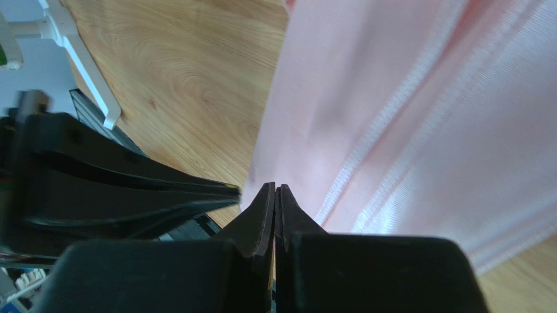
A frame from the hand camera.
Which sits closer to the camera, pixel [138, 79] or pixel [67, 44], in this frame? Comparing how far pixel [138, 79] and pixel [67, 44] are from the camera, the nearer is pixel [138, 79].
Pixel [203, 192] closer than pixel [470, 118]? Return a boolean. False
Camera-to-pixel [175, 149] range (meters)? Seen from the camera, pixel [175, 149] lies at a depth of 0.369 m.
From where this photo was taken, how far away is pixel [542, 64] (meters)? The estimated depth of pixel [542, 64] from the camera is 0.104 m.
What depth does the camera see pixel [535, 260] at (meters)? The scene depth at pixel [535, 260] is 0.131 m.
how far is it pixel [535, 260] to pixel [175, 149]
Report lengths in meters. As the crow flies, pixel [535, 260] to pixel [175, 149] is 0.353 m.
Compute the norm of the vector from pixel [67, 44] to pixel [203, 192]. Report lengths in meters. Going straight from pixel [67, 44] to pixel [203, 192] covers 0.442 m.
